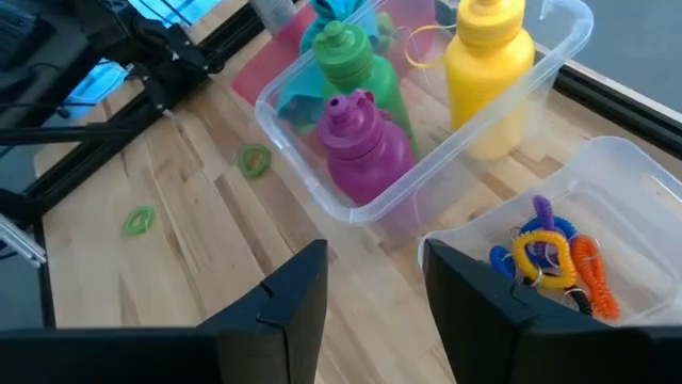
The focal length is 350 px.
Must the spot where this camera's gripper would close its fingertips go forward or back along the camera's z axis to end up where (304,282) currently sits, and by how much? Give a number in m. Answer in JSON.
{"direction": "back", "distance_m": 0.034}

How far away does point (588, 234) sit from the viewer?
32.7cm

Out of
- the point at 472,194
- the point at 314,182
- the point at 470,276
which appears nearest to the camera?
the point at 470,276

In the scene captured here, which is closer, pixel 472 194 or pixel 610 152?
pixel 610 152

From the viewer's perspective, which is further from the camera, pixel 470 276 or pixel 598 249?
pixel 598 249

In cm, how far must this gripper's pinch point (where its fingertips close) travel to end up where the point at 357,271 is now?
29.1

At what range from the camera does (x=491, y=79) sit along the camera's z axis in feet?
0.91

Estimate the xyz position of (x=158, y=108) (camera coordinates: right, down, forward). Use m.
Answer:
(-0.340, -0.153, 0.617)

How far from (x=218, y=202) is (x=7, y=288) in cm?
43.8

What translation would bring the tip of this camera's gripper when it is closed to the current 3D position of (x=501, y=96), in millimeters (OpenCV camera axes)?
(101, -89, 142)

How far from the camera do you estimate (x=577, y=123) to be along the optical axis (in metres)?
0.38

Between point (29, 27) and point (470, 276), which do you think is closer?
point (470, 276)

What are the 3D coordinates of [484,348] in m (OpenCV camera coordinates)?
(0.028, 0.031, 0.070)

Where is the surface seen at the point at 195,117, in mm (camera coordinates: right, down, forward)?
(-268, -134, 608)

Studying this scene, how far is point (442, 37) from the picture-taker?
0.48 meters

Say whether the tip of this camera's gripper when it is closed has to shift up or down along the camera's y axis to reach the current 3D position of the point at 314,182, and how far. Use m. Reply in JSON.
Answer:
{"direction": "up", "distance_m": 0.027}

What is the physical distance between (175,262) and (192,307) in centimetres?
7.7

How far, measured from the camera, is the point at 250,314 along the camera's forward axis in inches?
2.42

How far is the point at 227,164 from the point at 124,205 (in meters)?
0.21

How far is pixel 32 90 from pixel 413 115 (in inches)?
32.09

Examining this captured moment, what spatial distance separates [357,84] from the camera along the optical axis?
0.30 m

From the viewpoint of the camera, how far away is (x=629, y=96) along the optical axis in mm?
352

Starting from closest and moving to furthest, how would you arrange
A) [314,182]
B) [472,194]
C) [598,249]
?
[314,182]
[598,249]
[472,194]

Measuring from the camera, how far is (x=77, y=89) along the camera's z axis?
0.79 meters

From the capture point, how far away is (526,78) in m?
0.25

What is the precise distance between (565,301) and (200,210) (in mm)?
466

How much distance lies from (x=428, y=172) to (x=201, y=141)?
45.1 centimetres
